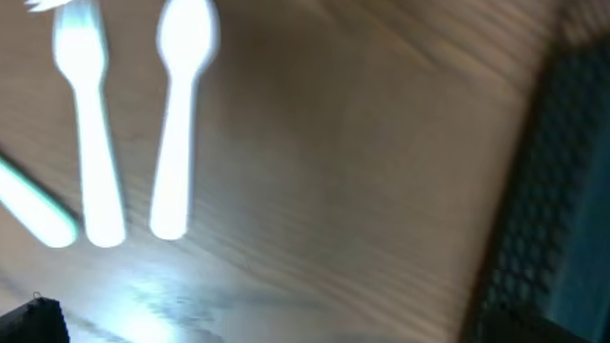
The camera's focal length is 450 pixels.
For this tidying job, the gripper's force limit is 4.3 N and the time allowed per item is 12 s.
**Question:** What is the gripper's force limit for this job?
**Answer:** 4.3 N

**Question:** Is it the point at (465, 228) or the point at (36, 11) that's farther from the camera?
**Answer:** Of the point at (465, 228) and the point at (36, 11), the one sitting further away is the point at (465, 228).

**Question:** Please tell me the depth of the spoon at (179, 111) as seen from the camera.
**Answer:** Along the camera's viewing axis, the spoon at (179, 111) is 11.5 in out.

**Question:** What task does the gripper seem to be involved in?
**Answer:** It seems to be picking up or sorting pale utensils on a table.

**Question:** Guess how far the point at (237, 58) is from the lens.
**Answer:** Seen from the camera, the point at (237, 58) lies at a depth of 11.7 in.

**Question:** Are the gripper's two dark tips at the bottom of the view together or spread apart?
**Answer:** Spread apart

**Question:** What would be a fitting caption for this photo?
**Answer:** Pale utensils lie on a brown wood-grain table beside a dark mesh-like object.

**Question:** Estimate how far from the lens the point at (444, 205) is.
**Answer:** The camera sees the point at (444, 205) at a depth of 12.8 in.

